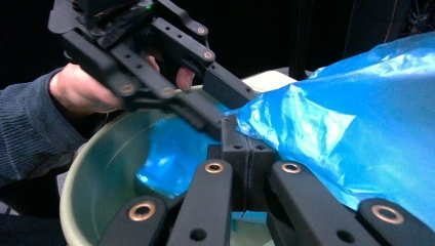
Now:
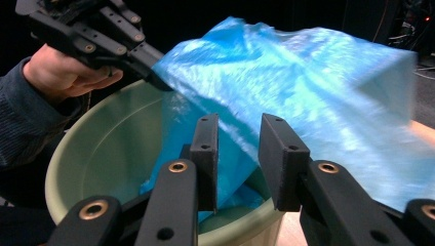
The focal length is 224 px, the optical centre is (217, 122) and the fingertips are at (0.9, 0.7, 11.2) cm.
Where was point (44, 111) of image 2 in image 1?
[66, 132]
